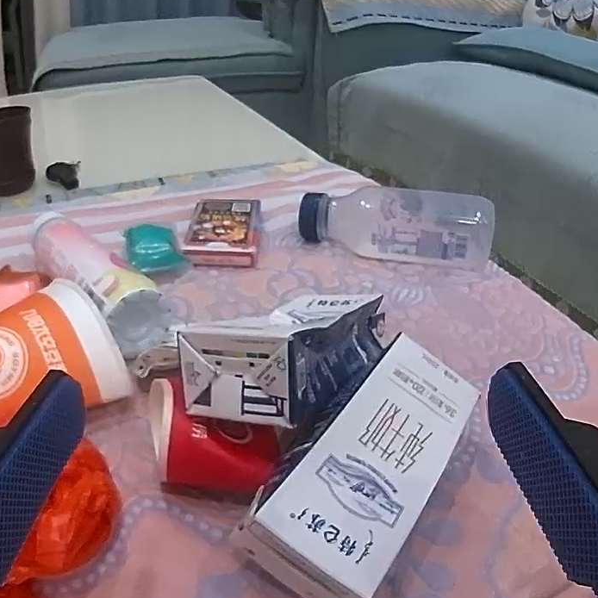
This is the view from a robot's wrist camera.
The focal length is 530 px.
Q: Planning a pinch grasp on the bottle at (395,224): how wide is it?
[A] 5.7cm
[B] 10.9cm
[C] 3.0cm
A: A
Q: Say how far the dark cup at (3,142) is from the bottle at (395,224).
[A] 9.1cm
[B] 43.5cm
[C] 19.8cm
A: B
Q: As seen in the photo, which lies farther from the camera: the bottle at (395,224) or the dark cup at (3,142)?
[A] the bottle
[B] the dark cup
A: B
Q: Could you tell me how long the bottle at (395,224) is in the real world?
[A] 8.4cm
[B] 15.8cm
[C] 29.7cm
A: B
